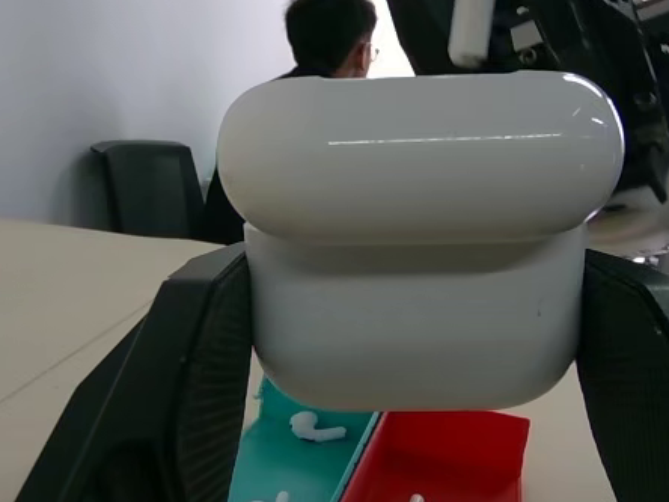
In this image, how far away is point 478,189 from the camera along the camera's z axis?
0.243 ft

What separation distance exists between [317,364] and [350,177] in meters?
0.029

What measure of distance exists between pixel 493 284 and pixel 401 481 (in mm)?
260

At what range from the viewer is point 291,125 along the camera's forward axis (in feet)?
0.252

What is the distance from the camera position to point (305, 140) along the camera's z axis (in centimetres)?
7.5

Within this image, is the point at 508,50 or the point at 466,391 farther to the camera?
the point at 508,50

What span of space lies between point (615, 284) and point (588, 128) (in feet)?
0.070

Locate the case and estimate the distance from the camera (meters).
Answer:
(418, 255), 0.083 meters

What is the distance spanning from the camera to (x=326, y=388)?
90mm

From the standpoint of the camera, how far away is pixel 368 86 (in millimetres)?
80

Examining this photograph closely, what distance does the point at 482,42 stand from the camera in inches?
5.50

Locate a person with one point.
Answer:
[329,44]

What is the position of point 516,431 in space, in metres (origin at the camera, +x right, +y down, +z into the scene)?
(0.094, 0.095, 0.311)

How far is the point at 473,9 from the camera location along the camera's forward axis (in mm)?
138

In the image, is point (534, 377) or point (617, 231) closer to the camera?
point (534, 377)

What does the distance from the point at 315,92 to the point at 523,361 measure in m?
0.047

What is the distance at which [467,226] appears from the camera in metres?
0.077

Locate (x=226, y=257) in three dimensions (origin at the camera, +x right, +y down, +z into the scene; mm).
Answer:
(-17, 1, 92)

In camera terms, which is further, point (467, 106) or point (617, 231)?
point (617, 231)
